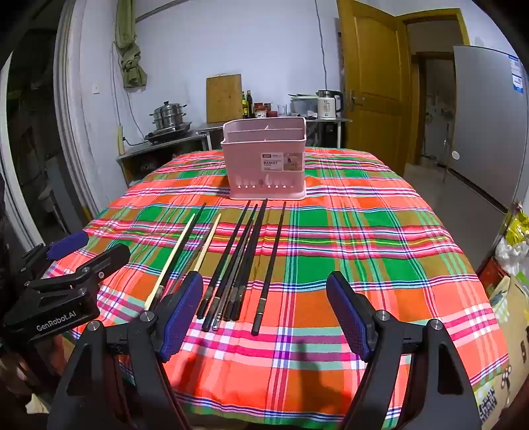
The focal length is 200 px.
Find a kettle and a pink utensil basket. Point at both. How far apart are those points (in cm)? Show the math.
Kettle: at (327, 109), depth ≈ 132.0 cm
Pink utensil basket: at (263, 151), depth ≈ 32.7 cm
Difference in the image plane ≈ 88.3 cm
Depth difference = 132.0 − 32.7 = 99.3 cm
Total distance = √(difference in the image plane² + depth difference²) = √(88.3² + 99.3²) = 132.9 cm
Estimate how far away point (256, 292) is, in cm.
20.7
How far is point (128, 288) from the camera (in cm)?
21.1
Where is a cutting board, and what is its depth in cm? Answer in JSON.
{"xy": [223, 90], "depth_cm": 148.8}
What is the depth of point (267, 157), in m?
0.333
